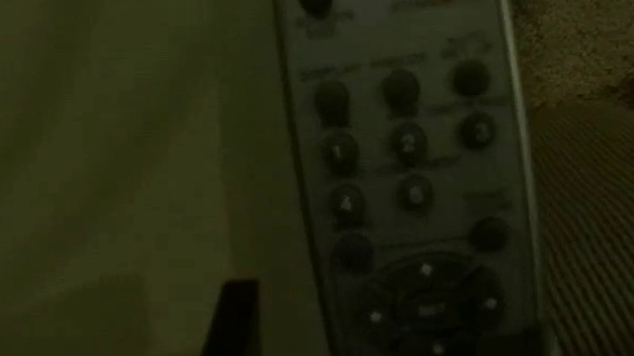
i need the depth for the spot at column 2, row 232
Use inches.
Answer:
7.1 in
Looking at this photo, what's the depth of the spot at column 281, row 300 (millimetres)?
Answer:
176 mm
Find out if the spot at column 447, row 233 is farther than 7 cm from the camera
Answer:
yes
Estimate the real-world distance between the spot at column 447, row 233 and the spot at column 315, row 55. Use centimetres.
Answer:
4.3 cm
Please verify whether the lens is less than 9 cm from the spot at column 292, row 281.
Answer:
no
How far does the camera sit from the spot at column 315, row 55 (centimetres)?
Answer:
15.1 cm
